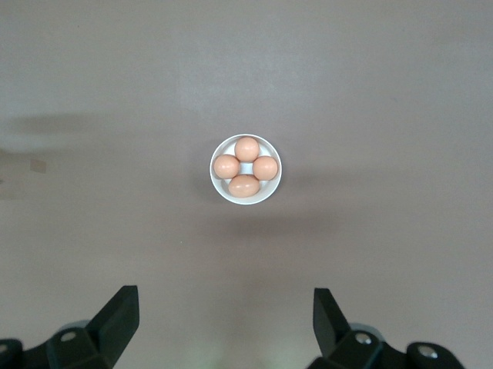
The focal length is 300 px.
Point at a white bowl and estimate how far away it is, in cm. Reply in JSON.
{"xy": [226, 147], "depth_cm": 52.1}
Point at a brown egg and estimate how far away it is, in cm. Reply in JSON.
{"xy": [243, 186], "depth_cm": 50.5}
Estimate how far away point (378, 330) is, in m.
0.603
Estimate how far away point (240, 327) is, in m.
0.614
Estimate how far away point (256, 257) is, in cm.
58.0
